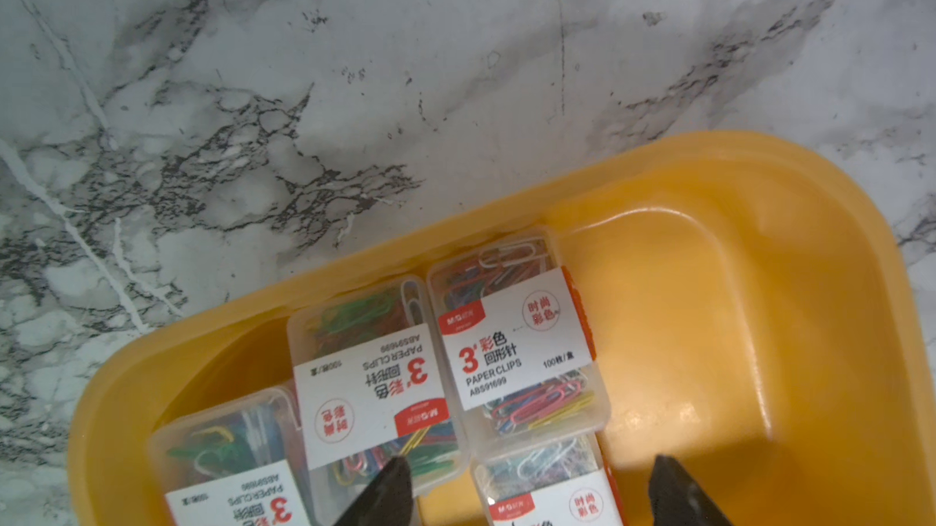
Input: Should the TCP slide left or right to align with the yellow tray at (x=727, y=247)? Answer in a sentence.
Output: Measured against the claw, the yellow tray lies right.
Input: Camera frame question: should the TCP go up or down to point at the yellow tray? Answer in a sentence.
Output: As shown by the wrist cam, the gripper reaches the yellow tray in aim by moving up.
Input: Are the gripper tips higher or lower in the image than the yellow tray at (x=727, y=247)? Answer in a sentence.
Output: In the image, the gripper tips appear lower than the yellow tray at (x=727, y=247).
